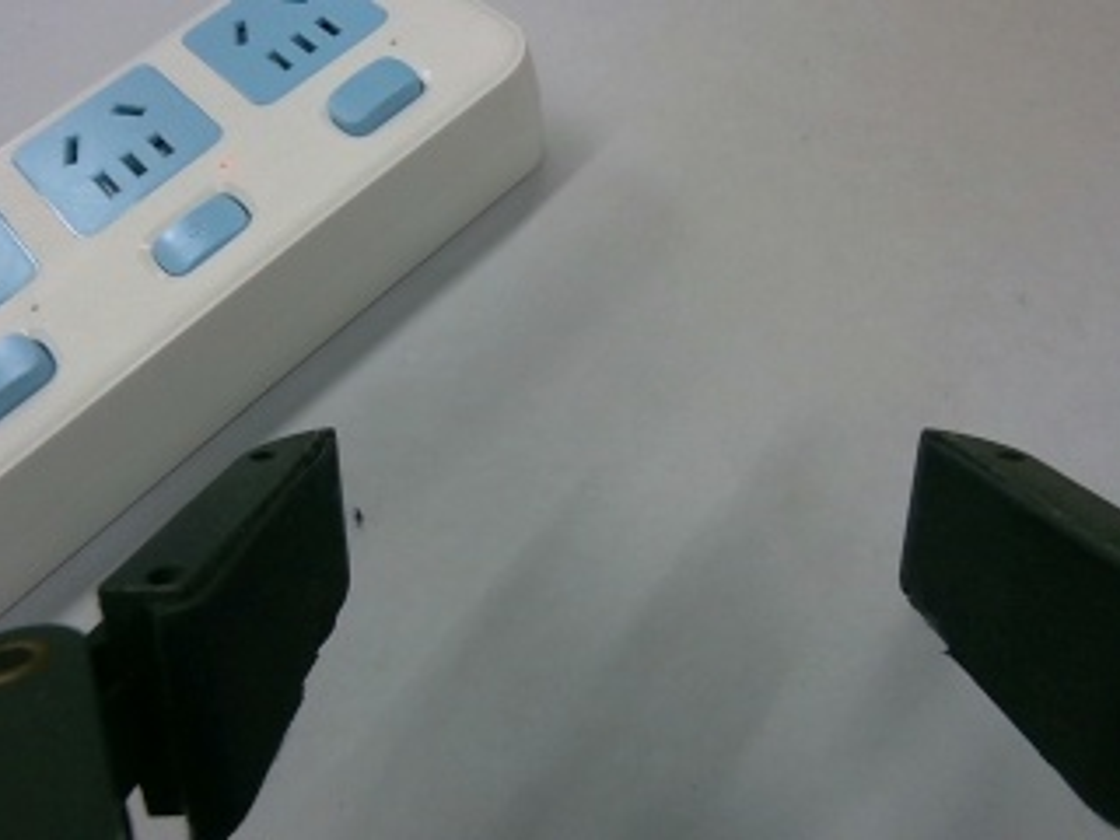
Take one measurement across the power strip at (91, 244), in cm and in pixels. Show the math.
True size ≈ 7.3 cm
Opposite edges: (9, 145), (233, 413)
Size in the image = √((233 - 9)² + (413 - 145)²) = 349 px
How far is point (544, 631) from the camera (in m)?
0.131
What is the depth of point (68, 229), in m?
0.142
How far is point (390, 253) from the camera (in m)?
0.154
